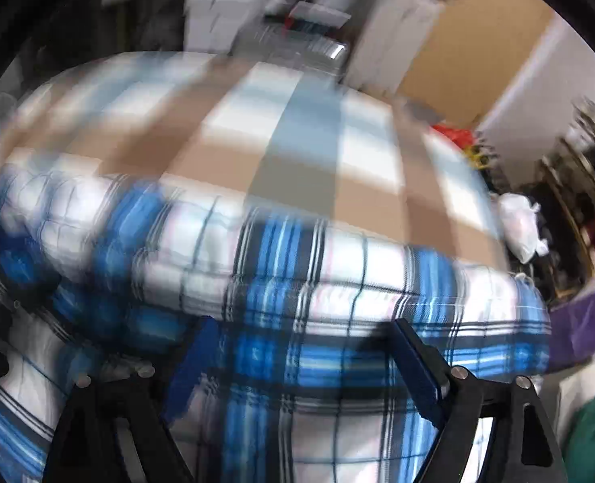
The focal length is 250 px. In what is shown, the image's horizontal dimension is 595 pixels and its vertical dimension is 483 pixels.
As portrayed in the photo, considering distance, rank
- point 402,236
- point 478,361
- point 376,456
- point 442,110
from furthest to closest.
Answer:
point 442,110 → point 402,236 → point 478,361 → point 376,456

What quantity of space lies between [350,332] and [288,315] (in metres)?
0.031

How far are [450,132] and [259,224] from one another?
152.0 centimetres

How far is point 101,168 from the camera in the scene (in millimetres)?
148

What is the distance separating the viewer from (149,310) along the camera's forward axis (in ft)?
0.336

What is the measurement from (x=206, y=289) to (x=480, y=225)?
26.5 centimetres

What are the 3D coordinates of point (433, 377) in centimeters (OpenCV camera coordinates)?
(4.5, 4.5, 6.4)

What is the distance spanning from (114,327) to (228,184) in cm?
11.7

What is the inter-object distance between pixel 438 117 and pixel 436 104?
96mm

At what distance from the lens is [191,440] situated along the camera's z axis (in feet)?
0.265

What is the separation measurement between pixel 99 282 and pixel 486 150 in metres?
1.737

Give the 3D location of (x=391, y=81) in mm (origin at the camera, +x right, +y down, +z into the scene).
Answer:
(426, -751, 919)

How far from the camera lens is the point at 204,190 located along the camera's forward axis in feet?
0.523

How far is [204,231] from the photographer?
11.4 centimetres

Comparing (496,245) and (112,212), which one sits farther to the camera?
(496,245)

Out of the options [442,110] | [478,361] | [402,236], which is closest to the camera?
[478,361]

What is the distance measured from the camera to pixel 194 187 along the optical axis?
159mm

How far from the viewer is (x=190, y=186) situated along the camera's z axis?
15.8 cm

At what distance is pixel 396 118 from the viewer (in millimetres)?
273

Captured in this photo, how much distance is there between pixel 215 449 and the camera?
8.1 centimetres

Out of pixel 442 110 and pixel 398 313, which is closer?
pixel 398 313

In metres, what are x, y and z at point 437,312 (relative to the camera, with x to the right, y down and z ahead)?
(0.079, 0.039, 0.120)
